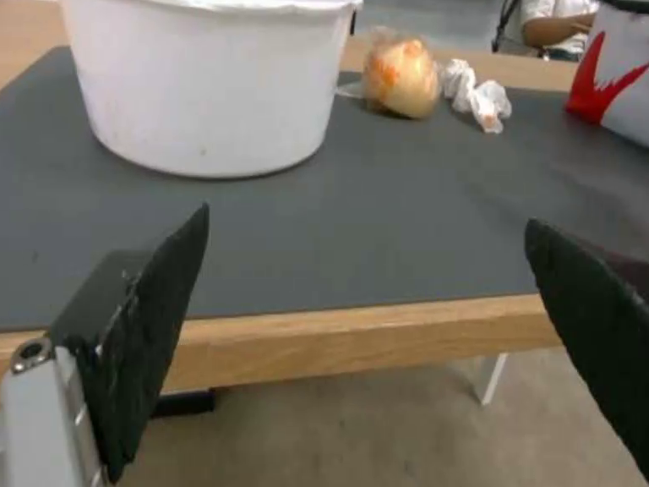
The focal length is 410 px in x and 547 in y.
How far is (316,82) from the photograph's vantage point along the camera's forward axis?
303mm

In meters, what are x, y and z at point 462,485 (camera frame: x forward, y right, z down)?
(1.100, 0.373, 0.488)

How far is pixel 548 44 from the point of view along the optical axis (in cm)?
182.1

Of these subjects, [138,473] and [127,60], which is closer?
[127,60]

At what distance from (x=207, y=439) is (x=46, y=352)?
1.14 metres

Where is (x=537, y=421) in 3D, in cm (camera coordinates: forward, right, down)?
(126.3, 66.2, 41.5)

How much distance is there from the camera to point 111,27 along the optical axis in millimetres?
244

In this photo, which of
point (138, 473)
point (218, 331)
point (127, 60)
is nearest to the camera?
point (218, 331)

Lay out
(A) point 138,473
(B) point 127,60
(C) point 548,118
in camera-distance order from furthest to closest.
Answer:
(A) point 138,473 → (C) point 548,118 → (B) point 127,60

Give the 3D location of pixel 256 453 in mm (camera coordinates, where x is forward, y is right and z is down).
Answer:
(1099, -179, 418)

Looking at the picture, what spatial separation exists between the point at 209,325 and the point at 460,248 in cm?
16.8

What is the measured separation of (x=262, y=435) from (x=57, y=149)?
3.101ft

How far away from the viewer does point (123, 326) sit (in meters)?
0.08

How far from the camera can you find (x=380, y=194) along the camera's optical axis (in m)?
0.32

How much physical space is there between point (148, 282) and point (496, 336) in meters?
0.21

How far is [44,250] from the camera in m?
0.22

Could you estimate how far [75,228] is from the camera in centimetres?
24.0

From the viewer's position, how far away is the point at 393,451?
3.745 ft

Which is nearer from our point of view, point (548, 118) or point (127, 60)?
point (127, 60)

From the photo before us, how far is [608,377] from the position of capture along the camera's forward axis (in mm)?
94

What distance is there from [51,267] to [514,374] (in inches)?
57.12

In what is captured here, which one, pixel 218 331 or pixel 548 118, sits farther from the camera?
pixel 548 118

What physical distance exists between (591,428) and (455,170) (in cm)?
124.9
